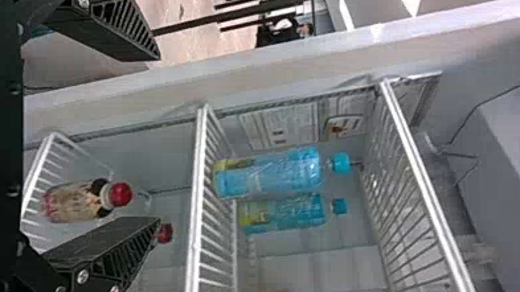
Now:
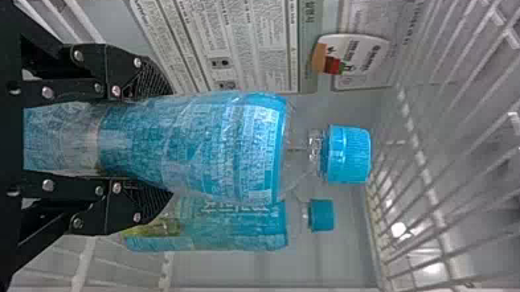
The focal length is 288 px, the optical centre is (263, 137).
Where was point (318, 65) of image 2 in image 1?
[328, 130]
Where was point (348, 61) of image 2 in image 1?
[344, 127]
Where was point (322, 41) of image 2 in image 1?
[330, 121]
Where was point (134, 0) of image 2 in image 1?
[241, 115]
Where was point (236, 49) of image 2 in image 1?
[286, 127]
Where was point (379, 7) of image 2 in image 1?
[355, 105]
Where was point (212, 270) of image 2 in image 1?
[277, 246]
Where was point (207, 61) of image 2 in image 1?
[271, 132]
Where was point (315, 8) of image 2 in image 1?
[325, 109]
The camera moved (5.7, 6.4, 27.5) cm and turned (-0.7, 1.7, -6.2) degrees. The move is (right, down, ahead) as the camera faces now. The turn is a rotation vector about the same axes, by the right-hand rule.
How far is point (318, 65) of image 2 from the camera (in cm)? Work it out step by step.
Match in image 1: (328, 130)
Lens distortion: small
With the camera's turn undone = (328, 130) rotated by (0.7, -1.7, 6.2) degrees = (320, 133)
Shift in y = 133 - 65 = 68 px
Pixels from centre = 133 - 137 = -4 px
Depth = (focal length · move down - pixels from centre · move ahead) / shift = (288 · 6.4 - (-4) · 27.5) / 68 = (1843.2 - (-110)) / 68 = 1953.2 / 68 = 28.7 cm
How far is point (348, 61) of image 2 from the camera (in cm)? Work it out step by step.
Match in image 1: (344, 127)
Lens distortion: small
With the camera's turn undone = (344, 127) rotated by (0.7, -1.7, 6.2) degrees = (336, 132)
Shift in y = 132 - 61 = 71 px
Pixels from centre = 132 - 137 = -5 px
Depth = (focal length · move down - pixels from centre · move ahead) / shift = (288 · 6.4 - (-5) · 27.5) / 71 = (1843.2 - (-137.5)) / 71 = 1980.7 / 71 = 27.9 cm
